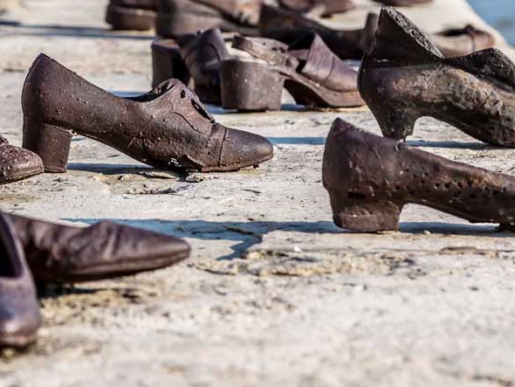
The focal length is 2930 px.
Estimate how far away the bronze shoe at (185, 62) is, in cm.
772.7
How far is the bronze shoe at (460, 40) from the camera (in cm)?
870.3
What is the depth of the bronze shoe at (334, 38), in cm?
876.6
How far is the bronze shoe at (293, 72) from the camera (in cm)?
751.2
